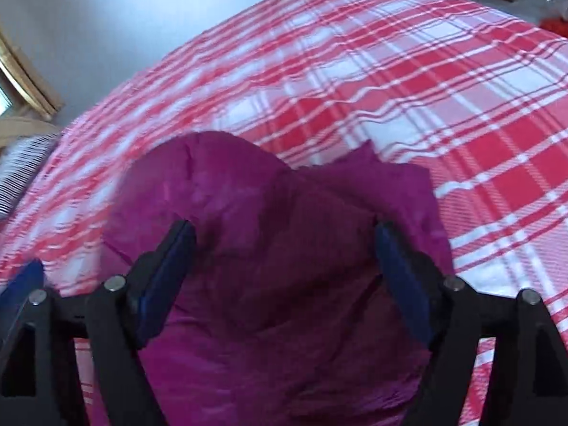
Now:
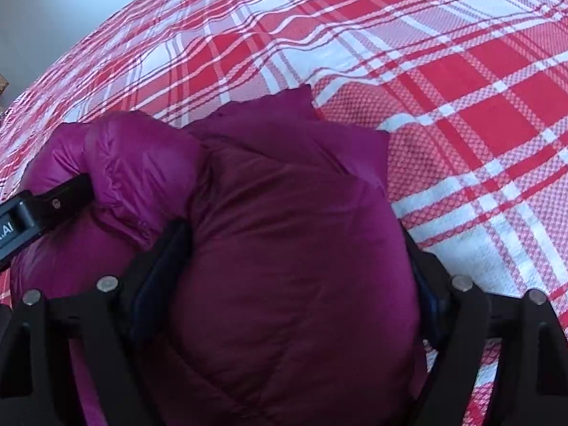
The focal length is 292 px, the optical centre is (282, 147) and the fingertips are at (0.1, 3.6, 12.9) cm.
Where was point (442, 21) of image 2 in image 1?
[484, 99]
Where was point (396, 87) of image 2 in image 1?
[448, 159]
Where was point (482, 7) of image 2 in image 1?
[517, 83]
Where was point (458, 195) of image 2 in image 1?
[485, 237]
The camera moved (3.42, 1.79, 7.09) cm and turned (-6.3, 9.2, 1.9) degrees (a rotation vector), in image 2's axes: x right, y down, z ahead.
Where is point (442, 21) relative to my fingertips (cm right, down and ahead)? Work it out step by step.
Match in image 1: (484, 99)
Lens distortion: too large to triangulate
Estimated depth: about 19.3 cm
Right of the camera: about 12.8 cm
Down from the camera: about -10.1 cm
Offset = (right, down, depth) - fingertips = (12.8, -10.1, 19.3) - (0.1, 3.6, 12.9) = (12.7, -13.7, 6.4) cm
If I closed now, would that point be between the fingertips? no
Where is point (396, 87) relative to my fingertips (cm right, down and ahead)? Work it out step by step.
Match in image 1: (448, 159)
Lens distortion: too large to triangulate
Estimated depth: about 16.5 cm
Right of the camera: about 6.9 cm
Down from the camera: about -3.6 cm
Offset = (right, down, depth) - fingertips = (6.9, -3.6, 16.5) - (0.1, 3.6, 12.9) = (6.8, -7.2, 3.6) cm
If I closed now, would that point be between the fingertips? no
